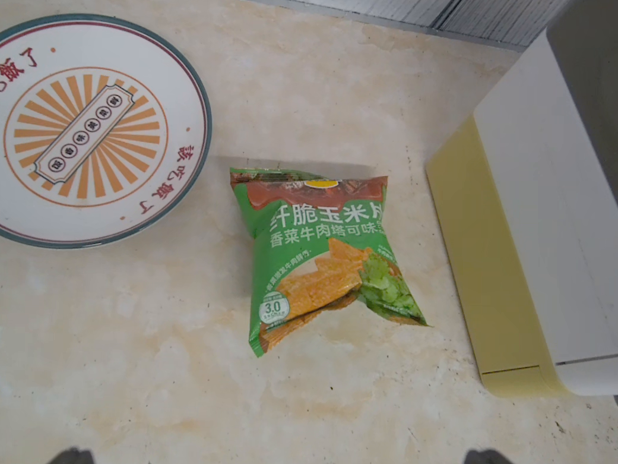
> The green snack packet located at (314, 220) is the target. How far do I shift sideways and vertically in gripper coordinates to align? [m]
0.034 metres right and 0.028 metres down
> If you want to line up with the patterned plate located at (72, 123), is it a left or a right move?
left
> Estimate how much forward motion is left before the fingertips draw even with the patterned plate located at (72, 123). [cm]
26.1 centimetres
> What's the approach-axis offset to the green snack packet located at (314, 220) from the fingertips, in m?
0.188 metres
